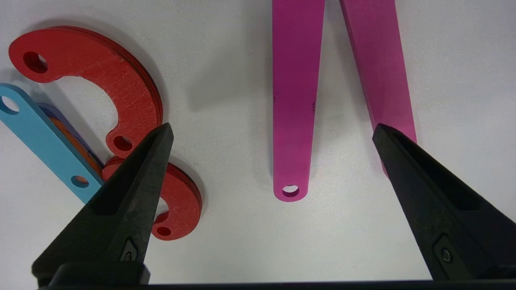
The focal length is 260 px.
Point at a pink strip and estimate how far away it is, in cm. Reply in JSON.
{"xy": [298, 14], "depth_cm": 9.9}
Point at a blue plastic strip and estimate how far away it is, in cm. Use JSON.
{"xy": [27, 122], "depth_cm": 12.5}
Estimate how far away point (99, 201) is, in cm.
7.8
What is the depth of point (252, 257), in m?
0.20
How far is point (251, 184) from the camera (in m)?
0.16
